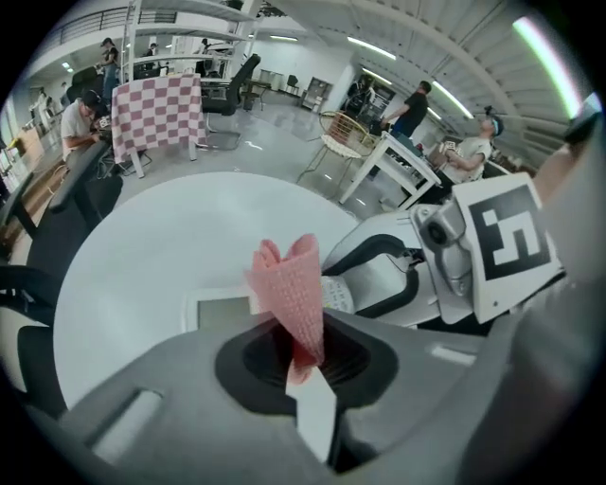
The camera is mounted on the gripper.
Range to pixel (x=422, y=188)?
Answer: 0.93 meters.
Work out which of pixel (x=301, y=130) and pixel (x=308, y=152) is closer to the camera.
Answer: Pixel (x=308, y=152).
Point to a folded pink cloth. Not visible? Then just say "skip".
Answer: (x=288, y=288)
